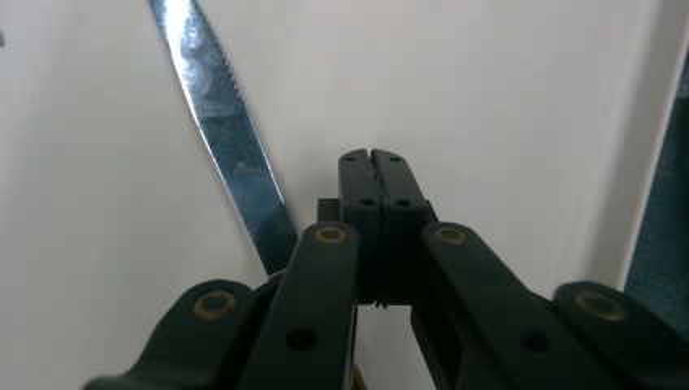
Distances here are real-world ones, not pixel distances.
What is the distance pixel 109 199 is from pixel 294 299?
0.080 meters

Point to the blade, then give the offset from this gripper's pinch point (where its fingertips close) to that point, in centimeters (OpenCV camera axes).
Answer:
(236, 147), offset (-3.9, -1.1, 0.3)

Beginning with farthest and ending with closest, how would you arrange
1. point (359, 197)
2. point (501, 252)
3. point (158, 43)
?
point (501, 252) > point (158, 43) > point (359, 197)

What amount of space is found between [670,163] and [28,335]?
0.794 feet

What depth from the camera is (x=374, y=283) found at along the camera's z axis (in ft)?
0.270

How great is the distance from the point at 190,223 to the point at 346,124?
2.33 inches

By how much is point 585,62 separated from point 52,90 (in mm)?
182

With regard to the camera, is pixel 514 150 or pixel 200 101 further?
pixel 514 150

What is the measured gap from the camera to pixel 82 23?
0.103 metres

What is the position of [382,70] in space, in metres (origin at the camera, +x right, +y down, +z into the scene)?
(0.013, -0.043, 0.121)

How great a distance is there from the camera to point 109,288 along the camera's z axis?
0.343ft

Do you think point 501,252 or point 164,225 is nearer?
point 164,225

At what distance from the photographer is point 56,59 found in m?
0.102

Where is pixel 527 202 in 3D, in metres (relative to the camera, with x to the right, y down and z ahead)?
(0.068, 0.003, 0.130)

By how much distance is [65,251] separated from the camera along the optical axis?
102 mm

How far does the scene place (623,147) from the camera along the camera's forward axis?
0.132 meters

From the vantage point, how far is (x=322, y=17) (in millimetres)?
117

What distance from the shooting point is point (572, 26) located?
13.5 centimetres
